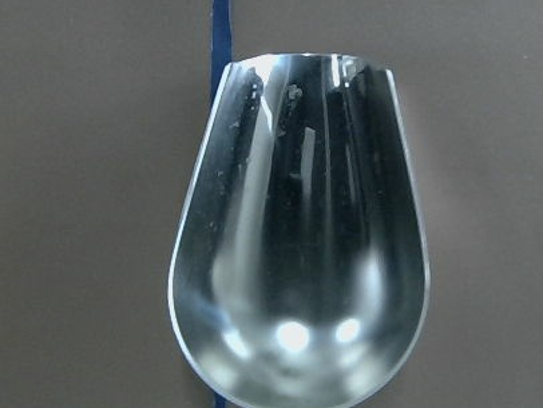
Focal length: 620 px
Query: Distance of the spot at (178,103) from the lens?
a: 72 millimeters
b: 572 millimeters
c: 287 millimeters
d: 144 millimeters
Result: c
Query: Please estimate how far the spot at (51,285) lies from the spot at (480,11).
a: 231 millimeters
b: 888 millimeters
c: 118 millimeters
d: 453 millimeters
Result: a
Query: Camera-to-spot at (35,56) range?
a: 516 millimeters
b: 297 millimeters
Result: b
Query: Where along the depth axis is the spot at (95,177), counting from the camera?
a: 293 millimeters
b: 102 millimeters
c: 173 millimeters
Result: a
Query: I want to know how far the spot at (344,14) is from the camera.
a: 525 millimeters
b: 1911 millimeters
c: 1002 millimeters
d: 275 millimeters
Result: d
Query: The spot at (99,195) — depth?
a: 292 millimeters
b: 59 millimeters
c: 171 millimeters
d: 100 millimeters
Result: a
